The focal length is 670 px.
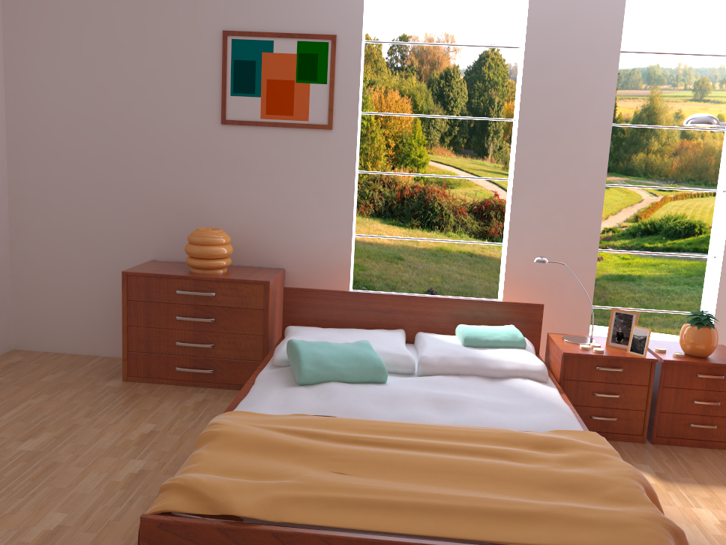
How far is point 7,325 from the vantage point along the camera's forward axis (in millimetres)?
4070

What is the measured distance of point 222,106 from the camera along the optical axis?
379 centimetres

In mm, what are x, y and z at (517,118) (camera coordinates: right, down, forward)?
(867, -868, 3743)

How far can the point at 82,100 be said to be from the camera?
3.86m

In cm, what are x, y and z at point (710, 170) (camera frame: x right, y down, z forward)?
(278, -82, 533)

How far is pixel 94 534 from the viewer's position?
87.6 inches

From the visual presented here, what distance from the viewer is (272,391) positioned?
108 inches

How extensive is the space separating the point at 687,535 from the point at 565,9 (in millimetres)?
2643

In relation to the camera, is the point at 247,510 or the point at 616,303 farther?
the point at 616,303

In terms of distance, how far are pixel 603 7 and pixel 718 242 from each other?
147cm

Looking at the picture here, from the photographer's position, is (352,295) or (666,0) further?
(666,0)

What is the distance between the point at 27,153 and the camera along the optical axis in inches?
155

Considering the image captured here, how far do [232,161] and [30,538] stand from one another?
228 cm

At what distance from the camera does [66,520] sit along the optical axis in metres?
2.30

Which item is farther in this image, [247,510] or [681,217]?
[681,217]

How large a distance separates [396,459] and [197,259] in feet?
6.31

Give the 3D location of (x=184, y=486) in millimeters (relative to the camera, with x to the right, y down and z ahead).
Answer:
(-515, 616, 1916)

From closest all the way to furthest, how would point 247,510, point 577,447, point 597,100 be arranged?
point 247,510 < point 577,447 < point 597,100

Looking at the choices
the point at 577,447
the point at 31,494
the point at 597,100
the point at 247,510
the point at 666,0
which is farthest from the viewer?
the point at 666,0

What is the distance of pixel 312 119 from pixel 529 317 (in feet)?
5.39

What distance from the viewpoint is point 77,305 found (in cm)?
407

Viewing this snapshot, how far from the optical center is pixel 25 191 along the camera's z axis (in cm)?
398

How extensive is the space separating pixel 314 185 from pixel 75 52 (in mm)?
1576
